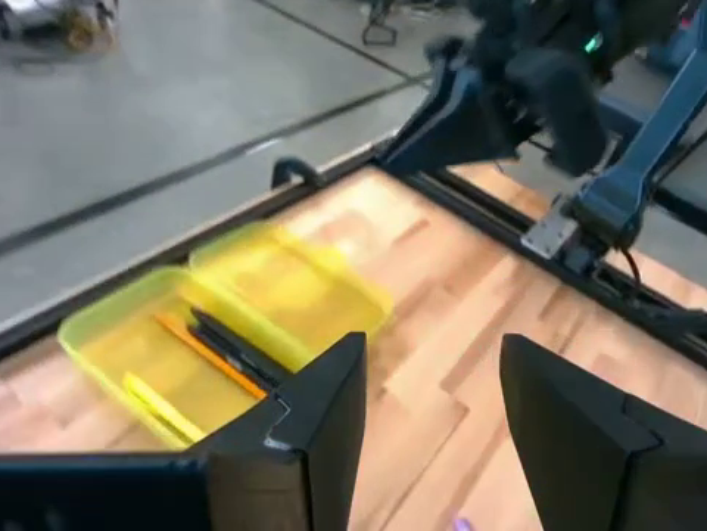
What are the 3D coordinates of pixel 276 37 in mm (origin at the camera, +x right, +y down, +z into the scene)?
(-498, -1484, 3159)

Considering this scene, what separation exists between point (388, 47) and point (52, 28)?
6.541 feet

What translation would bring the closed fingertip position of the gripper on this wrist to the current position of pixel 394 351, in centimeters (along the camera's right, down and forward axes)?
(2.8, 7.7, 43.0)

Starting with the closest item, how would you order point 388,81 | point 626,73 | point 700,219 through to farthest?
point 700,219, point 626,73, point 388,81

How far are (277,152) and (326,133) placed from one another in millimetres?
317

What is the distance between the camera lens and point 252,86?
2652mm

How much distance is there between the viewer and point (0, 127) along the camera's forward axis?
81.44 inches

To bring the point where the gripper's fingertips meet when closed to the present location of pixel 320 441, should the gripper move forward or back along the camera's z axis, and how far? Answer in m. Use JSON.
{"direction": "back", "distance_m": 0.045}

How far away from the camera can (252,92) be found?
102.89 inches

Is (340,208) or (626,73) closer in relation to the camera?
(340,208)

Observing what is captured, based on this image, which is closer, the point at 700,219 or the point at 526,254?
the point at 526,254

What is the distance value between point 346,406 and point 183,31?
3.405 m

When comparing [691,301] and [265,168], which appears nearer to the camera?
[691,301]

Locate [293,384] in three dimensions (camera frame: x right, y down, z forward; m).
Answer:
(-0.010, 0.019, 0.078)

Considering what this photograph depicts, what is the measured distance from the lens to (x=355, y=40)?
3.343 meters

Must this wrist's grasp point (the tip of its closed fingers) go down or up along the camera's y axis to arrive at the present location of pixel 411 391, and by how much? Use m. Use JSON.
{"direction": "down", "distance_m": 0.114}

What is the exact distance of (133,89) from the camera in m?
2.432

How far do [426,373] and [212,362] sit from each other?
0.738 feet

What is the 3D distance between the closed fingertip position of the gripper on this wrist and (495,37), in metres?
0.239

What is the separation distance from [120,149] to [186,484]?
7.626 feet

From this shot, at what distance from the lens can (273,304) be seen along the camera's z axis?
55.7 centimetres

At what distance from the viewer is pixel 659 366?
581 mm

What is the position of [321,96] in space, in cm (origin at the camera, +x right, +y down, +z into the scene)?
(-17.2, -94.7, 270.7)

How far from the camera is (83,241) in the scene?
5.605ft

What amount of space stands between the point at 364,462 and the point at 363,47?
130.67 inches

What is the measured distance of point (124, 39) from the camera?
2785 mm

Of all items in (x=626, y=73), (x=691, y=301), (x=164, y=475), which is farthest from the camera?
(x=626, y=73)
